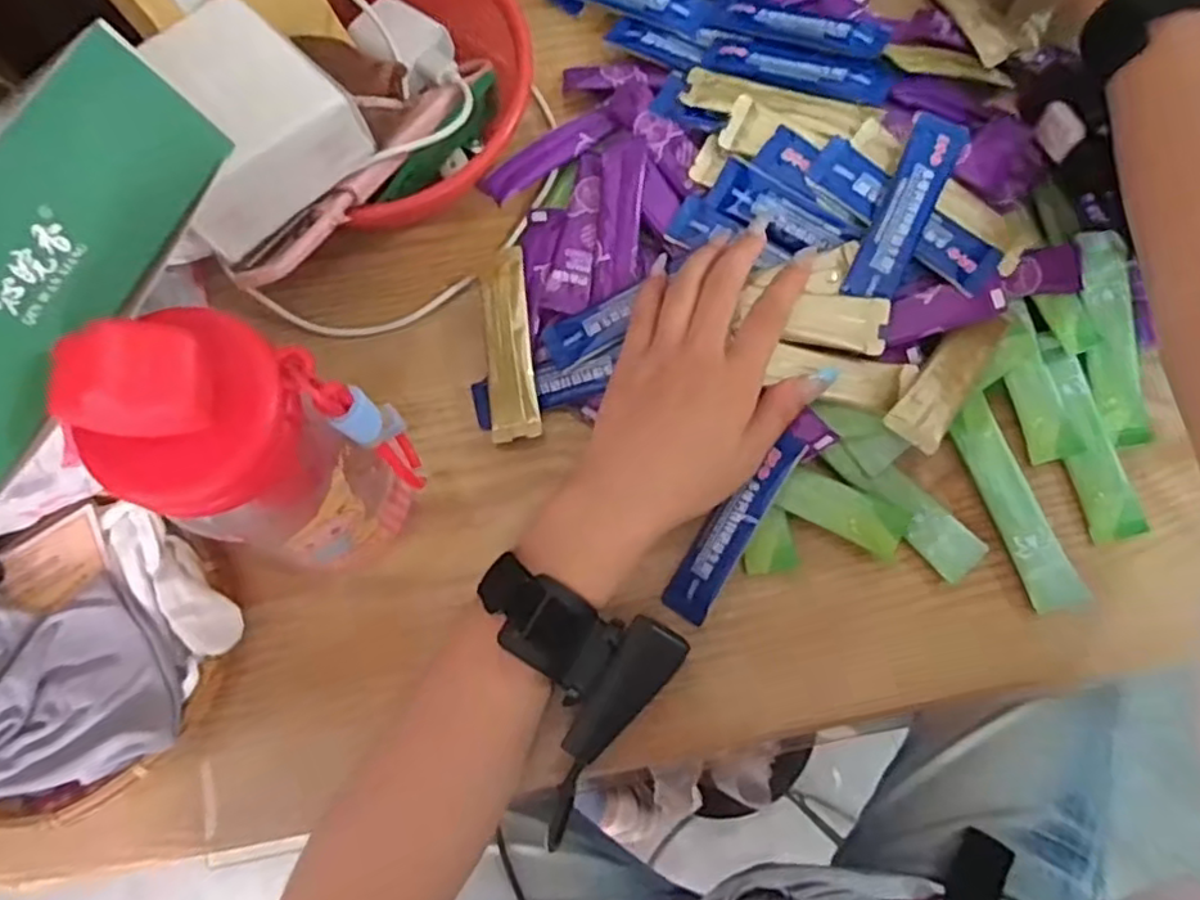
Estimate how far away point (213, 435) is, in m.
0.260
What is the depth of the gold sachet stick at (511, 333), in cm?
40.0
